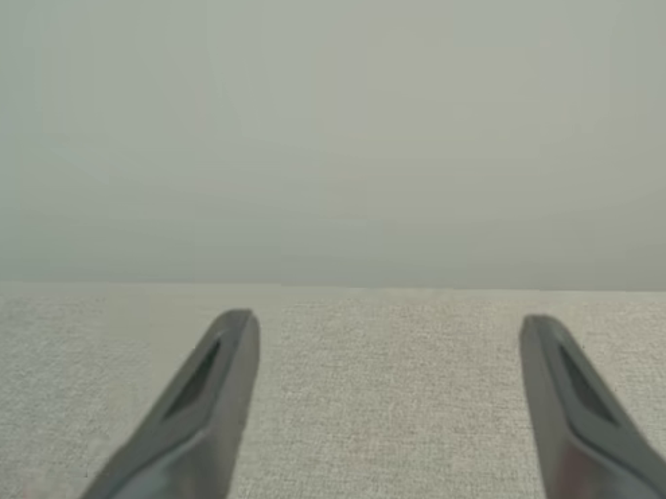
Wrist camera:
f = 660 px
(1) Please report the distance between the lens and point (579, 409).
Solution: approx. 85 mm
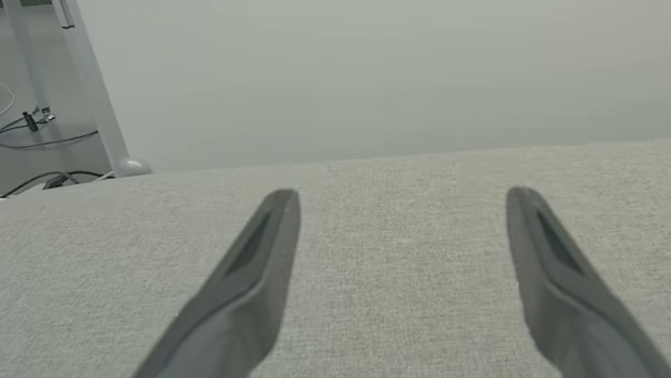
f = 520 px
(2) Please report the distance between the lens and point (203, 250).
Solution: approx. 331 mm
